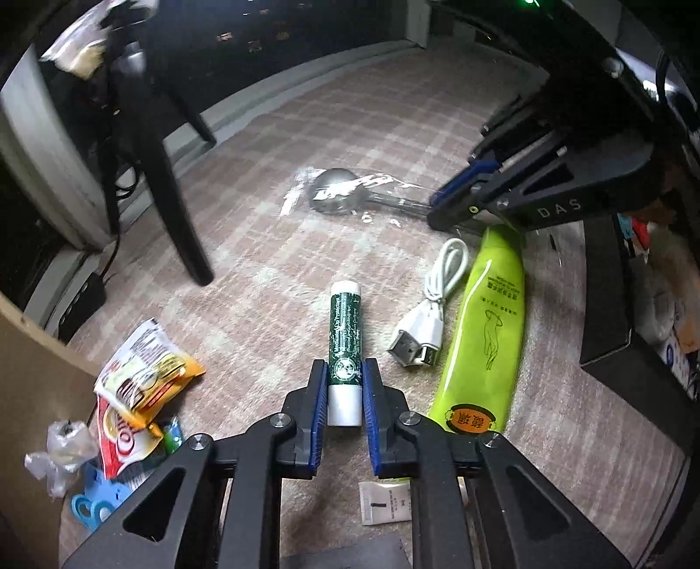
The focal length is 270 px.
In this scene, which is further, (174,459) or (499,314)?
(499,314)

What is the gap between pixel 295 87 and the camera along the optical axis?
11.69 inches

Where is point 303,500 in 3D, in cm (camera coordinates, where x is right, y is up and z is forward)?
(-2.0, -9.7, 10.0)

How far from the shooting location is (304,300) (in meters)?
0.148

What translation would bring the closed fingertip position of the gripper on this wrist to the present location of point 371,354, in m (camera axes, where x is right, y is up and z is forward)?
(0.013, 0.005, 0.004)

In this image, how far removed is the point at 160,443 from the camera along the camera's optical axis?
103mm

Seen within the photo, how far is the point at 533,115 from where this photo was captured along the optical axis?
0.328 feet

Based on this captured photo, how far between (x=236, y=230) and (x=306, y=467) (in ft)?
0.519

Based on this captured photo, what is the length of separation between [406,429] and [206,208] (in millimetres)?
202

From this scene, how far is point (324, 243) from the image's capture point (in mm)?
166

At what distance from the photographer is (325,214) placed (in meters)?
0.177

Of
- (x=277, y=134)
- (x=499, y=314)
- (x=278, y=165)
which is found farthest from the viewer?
(x=277, y=134)

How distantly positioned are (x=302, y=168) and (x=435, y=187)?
0.355ft

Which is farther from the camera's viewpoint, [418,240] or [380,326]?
[418,240]

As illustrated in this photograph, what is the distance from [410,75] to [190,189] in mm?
410

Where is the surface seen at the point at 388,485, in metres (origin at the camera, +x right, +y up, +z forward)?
(0.020, -0.089, 0.103)

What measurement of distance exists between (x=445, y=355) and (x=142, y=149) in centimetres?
20.0

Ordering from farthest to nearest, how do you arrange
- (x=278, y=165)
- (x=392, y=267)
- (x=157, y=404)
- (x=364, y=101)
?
(x=364, y=101) → (x=278, y=165) → (x=392, y=267) → (x=157, y=404)

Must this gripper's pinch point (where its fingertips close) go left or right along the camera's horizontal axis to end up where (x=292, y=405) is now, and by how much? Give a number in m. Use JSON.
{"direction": "left", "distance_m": 0.019}

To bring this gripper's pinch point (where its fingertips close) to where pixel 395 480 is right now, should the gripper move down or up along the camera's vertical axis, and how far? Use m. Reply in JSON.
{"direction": "down", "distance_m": 0.051}

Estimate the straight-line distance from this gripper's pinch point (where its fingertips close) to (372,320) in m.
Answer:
0.029

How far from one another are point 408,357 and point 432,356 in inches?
0.47

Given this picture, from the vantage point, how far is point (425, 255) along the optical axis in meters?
0.161

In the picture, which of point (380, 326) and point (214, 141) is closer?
point (380, 326)

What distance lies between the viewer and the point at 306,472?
6.4cm

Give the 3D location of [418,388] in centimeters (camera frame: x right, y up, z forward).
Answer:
(3.6, -4.6, 12.5)

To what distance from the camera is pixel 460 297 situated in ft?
0.483
